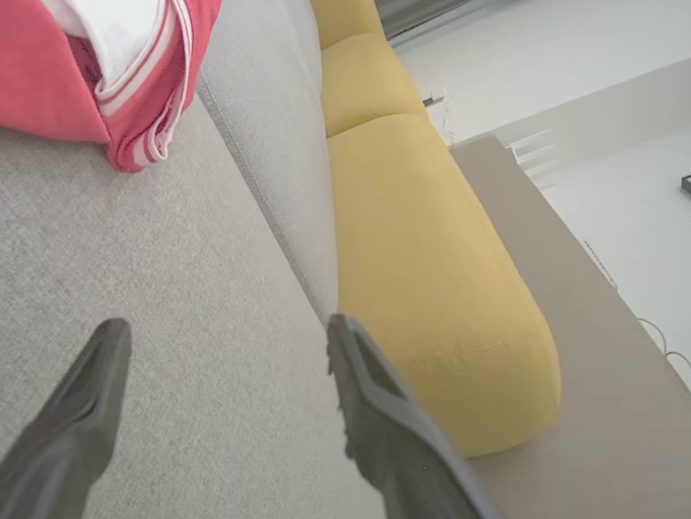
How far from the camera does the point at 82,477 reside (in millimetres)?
68

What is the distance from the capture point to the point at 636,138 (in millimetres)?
2114

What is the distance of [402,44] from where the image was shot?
343.8 cm

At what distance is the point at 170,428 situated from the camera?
23.0 centimetres

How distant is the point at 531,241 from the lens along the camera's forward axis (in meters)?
1.52

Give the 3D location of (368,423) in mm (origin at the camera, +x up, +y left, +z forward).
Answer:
(-27, -4, 83)

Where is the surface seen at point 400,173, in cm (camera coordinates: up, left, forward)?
(22.5, -13.6, 138.8)

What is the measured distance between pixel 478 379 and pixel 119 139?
30.42 inches

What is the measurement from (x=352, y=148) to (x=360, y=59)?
927 millimetres

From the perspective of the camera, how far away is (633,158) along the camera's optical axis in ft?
6.84

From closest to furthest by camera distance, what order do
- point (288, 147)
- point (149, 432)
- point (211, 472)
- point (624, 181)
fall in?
point (149, 432), point (211, 472), point (288, 147), point (624, 181)

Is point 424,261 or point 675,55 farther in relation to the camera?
point 675,55

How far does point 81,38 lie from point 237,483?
0.24 meters

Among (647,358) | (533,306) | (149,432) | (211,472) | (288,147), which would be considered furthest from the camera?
(647,358)

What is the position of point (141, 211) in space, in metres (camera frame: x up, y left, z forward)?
(0.027, 0.111, 0.258)

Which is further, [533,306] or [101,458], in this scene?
[533,306]

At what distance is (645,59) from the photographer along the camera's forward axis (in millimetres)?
2079

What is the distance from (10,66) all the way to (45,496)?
0.15 m

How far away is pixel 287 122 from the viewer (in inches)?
33.22

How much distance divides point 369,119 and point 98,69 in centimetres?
168.5

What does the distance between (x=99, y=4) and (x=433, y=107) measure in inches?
94.82

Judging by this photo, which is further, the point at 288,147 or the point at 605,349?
the point at 605,349

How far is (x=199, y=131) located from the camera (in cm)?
39.5
